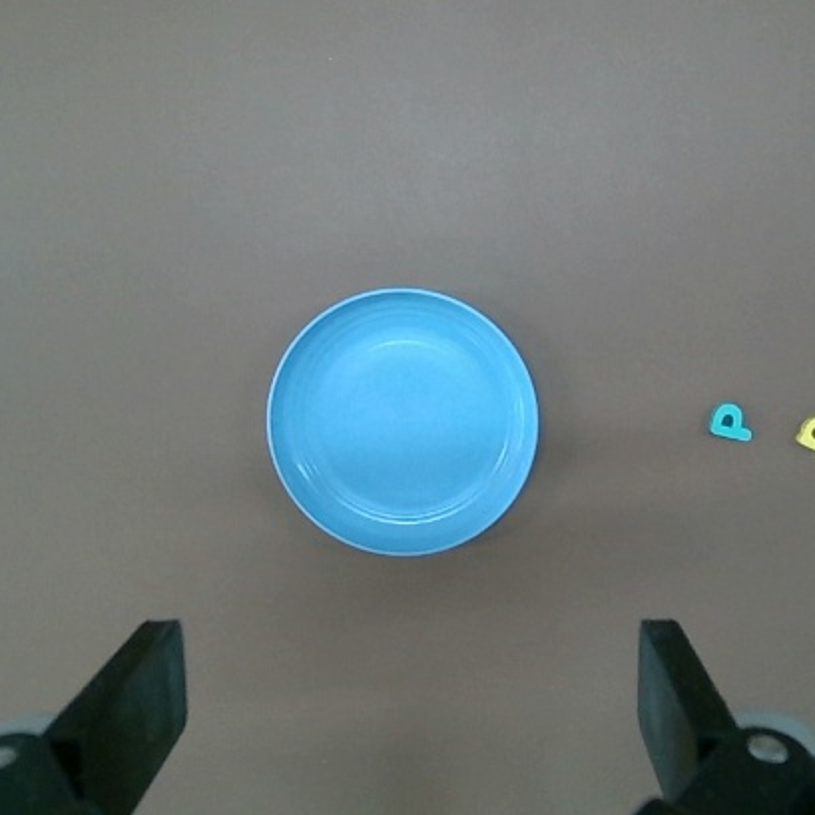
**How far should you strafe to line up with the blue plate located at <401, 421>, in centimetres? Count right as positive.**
-3.6

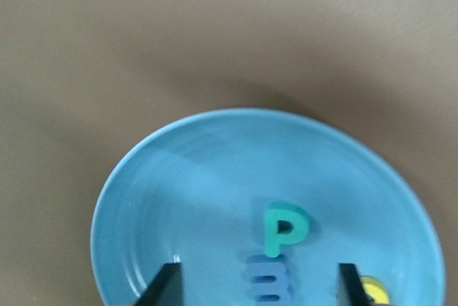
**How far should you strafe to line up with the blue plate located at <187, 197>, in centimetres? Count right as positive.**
-4.5

